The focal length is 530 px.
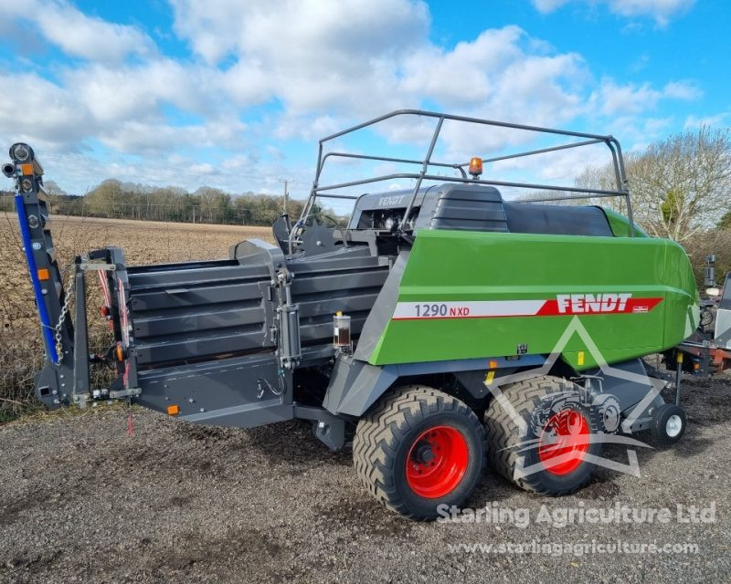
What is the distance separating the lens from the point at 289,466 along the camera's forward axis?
431cm

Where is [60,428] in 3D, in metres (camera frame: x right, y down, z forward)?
(-2.92, 1.31, 5.06)

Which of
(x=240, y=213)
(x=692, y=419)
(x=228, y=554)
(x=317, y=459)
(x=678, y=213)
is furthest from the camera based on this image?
(x=240, y=213)

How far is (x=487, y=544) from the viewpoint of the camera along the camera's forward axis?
130 inches

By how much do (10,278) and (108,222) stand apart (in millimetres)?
6717

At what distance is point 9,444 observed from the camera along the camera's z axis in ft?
15.3

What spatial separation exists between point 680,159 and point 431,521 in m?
18.4

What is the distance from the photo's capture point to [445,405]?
3.48 m

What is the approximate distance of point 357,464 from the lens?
355 cm

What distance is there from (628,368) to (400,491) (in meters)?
2.35

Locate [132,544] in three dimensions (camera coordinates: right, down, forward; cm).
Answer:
(-143, 154, 323)

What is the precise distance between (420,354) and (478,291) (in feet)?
1.90

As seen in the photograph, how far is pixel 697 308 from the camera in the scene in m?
4.87

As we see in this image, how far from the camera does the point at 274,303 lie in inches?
136

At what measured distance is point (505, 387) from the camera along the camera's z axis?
12.9 feet

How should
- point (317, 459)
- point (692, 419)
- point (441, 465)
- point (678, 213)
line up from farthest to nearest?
point (678, 213) → point (692, 419) → point (317, 459) → point (441, 465)

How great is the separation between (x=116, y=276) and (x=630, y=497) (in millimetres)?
3877

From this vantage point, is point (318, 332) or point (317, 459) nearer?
point (318, 332)

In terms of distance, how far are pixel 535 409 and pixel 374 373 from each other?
48.9 inches

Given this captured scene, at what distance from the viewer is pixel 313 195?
5.12 m

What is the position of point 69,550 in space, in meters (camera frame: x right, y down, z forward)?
(-1.76, 1.55, 3.15)

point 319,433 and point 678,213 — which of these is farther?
point 678,213

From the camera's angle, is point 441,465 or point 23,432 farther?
point 23,432
